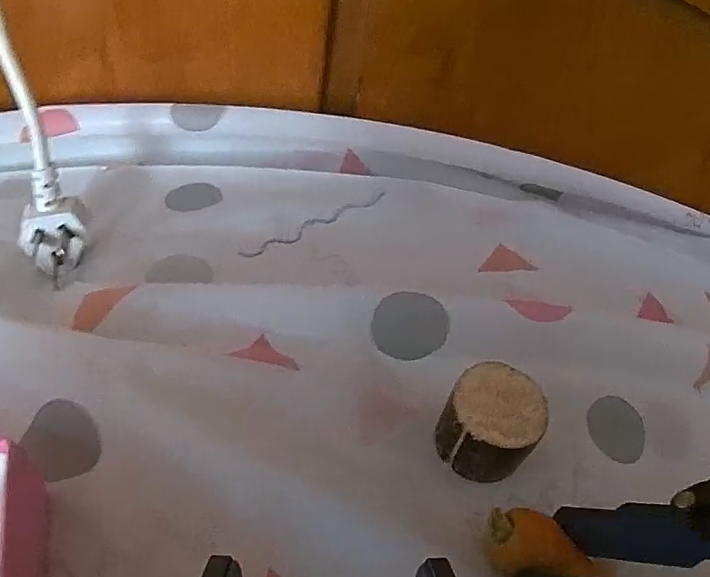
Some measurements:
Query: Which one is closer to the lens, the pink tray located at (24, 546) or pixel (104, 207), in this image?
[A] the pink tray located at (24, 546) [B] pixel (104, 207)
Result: A
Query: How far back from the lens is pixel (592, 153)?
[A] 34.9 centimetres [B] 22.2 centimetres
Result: A
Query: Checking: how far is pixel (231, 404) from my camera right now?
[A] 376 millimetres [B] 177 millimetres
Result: B
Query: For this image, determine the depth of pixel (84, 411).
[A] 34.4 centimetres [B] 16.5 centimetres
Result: B
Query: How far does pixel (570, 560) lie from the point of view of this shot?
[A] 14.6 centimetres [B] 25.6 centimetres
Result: A
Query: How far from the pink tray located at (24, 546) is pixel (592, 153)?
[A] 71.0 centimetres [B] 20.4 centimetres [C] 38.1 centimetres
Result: C
